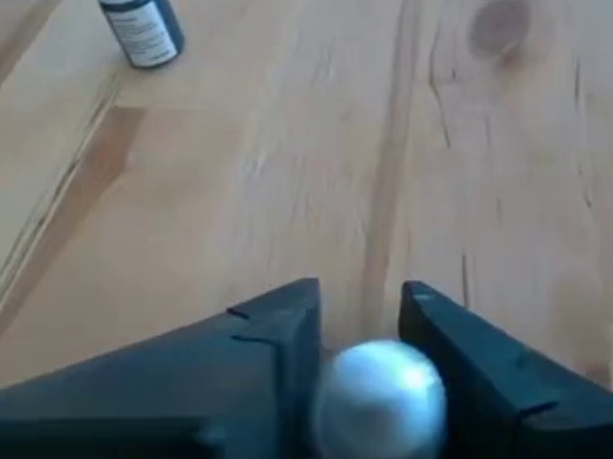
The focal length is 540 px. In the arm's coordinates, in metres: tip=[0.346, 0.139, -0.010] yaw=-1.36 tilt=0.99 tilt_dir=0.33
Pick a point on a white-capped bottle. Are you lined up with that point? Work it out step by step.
White-capped bottle: at (142, 17)
Where the gripper would land if it went straight down: (371, 314)
Gap right in the image ≈ -0.060 m
Gap up in the image ≈ 0.087 m
Image right, in the arm's axes = (cos(yaw), sin(yaw)) = (cos(-1.36), sin(-1.36)) = (0.209, -0.978)
Image up, in the arm's axes = (-sin(yaw), cos(yaw)) = (0.978, 0.209)
Move = gap right * image right + gap up * image up = -0.060 * (0.209, -0.978) + 0.087 * (0.978, 0.209) = (0.073, 0.077) m
New position = tip + move = (0.346, 0.139) + (0.073, 0.077) = (0.419, 0.216) m
Length of the move = sqrt(0.073^2 + 0.077^2) = 0.106 m
Lined up (within 0.02 m)? 0.106 >= 0.02, so no
